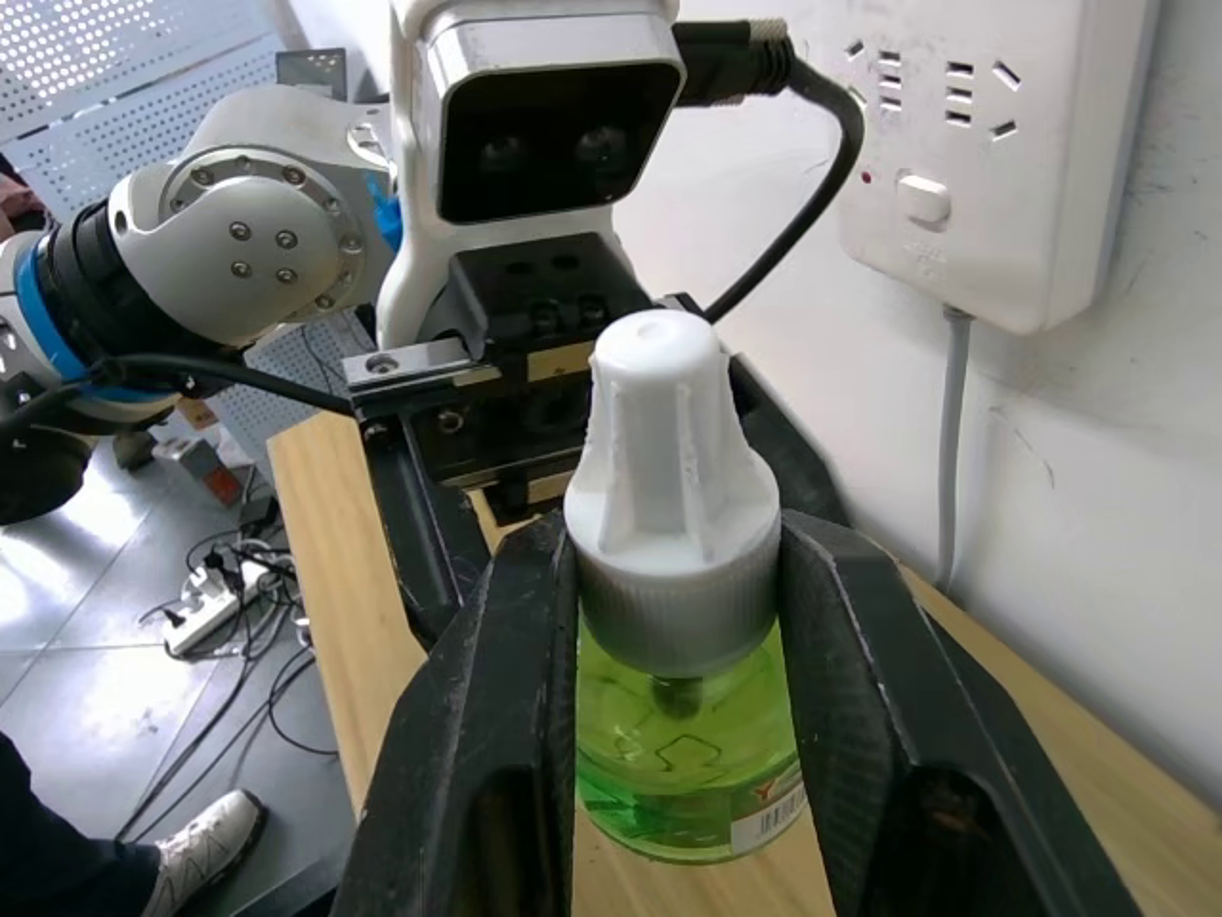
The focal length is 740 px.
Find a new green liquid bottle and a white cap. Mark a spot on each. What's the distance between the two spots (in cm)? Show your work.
New green liquid bottle: pixel (673, 734), depth ≈ 10.1 cm
White cap: pixel (669, 461), depth ≈ 8.0 cm
Difference in the image plane ≈ 3.7 cm
Depth difference = 10.1 − 8.0 = 2.1 cm
Straight-line distance = √(difference in the image plane² + depth difference²) = √(3.7² + 2.1²) = 4.3 cm
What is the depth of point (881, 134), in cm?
23.0
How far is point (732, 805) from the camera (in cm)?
10.6
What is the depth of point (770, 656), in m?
0.10
